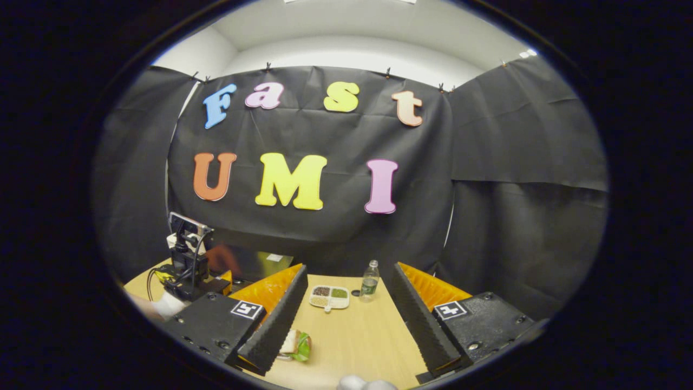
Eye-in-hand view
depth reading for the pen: no pen visible
estimated depth of the divided dish: 0.56 m
